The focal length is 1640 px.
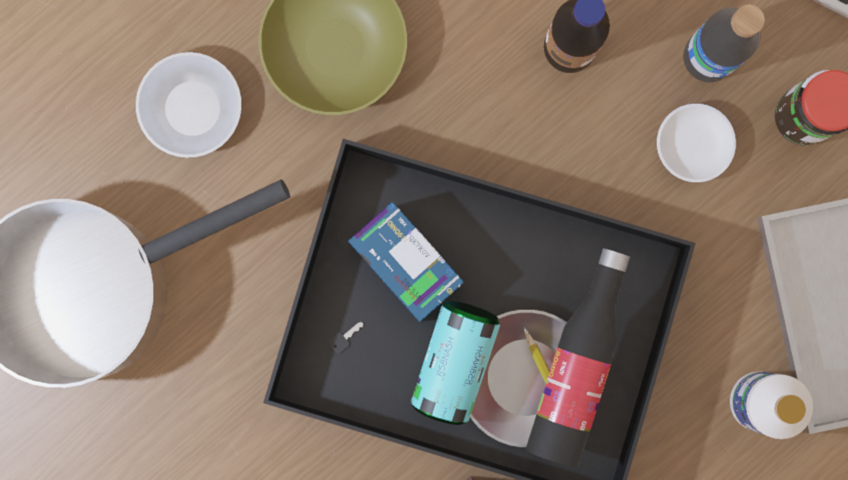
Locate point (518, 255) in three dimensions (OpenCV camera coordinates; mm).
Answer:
(107, 18, 1853)

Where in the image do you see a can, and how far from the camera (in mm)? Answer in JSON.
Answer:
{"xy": [455, 362], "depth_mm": 1755}

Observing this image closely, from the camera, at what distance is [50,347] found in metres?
1.85

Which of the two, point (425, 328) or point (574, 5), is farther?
point (425, 328)

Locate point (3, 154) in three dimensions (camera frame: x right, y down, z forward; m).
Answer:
(-0.477, -0.097, 1.862)

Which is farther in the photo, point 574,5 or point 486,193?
point 486,193

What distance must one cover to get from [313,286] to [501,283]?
212mm

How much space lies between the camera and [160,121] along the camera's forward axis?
185.4 cm

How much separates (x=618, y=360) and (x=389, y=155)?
348 mm

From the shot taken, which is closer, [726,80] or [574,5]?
[574,5]

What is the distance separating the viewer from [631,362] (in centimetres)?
184.7

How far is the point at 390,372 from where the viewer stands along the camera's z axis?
1847 millimetres

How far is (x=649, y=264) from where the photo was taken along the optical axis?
185.2 centimetres

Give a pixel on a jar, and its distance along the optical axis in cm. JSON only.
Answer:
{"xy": [814, 108], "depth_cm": 172.1}

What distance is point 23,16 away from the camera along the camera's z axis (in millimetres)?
1870

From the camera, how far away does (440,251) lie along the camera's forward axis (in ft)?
6.08

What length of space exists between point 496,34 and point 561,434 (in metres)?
0.46

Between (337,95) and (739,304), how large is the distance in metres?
0.51

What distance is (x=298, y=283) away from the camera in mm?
1855
